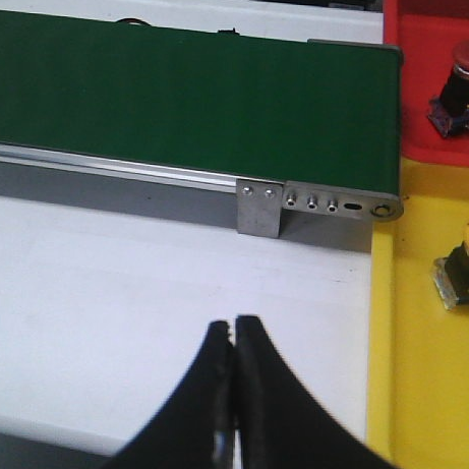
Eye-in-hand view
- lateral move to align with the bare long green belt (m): right by 0.038
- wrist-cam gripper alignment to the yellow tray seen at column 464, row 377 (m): right by 0.151 / down by 0.144
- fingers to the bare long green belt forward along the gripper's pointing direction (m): 0.275
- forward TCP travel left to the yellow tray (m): 0.181
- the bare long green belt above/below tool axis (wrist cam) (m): up by 0.007
